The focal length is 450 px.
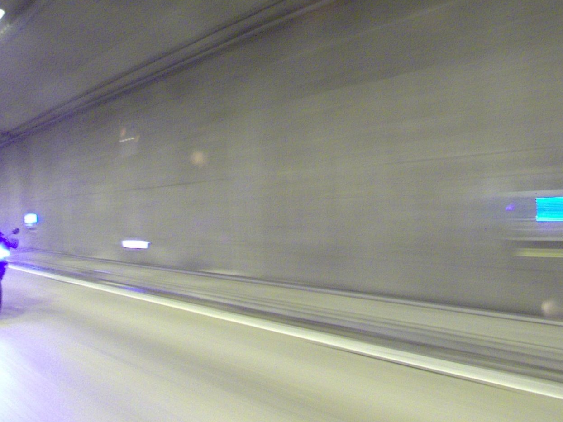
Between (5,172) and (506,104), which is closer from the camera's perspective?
(506,104)

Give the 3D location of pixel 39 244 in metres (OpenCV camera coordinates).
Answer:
(-9.56, 1.30, 19.02)

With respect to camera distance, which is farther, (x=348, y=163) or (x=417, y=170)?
(x=348, y=163)

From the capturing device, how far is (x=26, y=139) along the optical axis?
1967 centimetres

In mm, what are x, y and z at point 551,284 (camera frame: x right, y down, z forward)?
(3179, 839, 5028)

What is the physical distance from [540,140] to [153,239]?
946cm

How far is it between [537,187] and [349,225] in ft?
9.56

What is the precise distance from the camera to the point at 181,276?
10.8 meters

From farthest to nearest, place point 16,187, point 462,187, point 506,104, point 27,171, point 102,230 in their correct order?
1. point 16,187
2. point 27,171
3. point 102,230
4. point 462,187
5. point 506,104

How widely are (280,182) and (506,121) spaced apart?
4115mm

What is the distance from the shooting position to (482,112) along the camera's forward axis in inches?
218

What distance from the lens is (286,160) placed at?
8.20 m

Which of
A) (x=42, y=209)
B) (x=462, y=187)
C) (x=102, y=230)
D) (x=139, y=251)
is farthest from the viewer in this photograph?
(x=42, y=209)

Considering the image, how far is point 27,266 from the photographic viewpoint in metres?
15.8

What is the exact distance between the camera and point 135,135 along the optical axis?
12516mm

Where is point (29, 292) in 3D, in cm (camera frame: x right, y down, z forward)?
(-524, 166, 1002)

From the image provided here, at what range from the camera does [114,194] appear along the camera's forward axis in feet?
44.5

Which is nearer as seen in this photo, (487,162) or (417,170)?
(487,162)

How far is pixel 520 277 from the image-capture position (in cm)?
530

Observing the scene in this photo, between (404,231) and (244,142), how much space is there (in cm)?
395

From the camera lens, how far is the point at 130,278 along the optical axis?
1105cm

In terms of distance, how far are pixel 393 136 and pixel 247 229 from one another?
12.2 feet

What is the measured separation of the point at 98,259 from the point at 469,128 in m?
12.3
